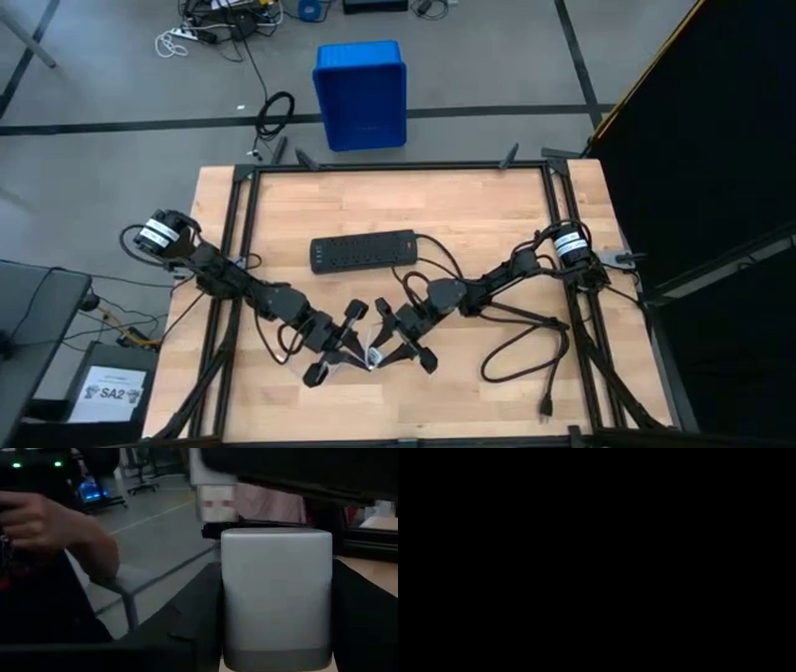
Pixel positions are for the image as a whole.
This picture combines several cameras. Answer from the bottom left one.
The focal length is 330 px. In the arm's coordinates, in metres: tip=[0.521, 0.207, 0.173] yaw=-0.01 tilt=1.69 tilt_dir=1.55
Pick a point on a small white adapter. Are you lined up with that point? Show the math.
Small white adapter: at (276, 600)
Spot straight below the gripper: (273, 575)
Offset right in the image ≈ -0.001 m
Offset up in the image ≈ -0.023 m
Image right, in the arm's axes = (cos(yaw), sin(yaw)) = (cos(-0.01), sin(-0.01)) = (1.000, -0.010)
Image up, in the arm's axes = (-sin(yaw), cos(yaw)) = (0.010, 1.000)
Move = offset right * image right + offset up * image up = -0.001 * (1.000, -0.010) + (-0.023) * (0.010, 1.000) = (-0.001, -0.023) m
Target = tip + move = (0.521, 0.207) + (-0.001, -0.023) = (0.520, 0.184) m
Length of the move = sqrt((-0.001)^2 + (-0.023)^2) = 0.023 m
Lined up (within 0.02 m)? 0.023 >= 0.02, so no
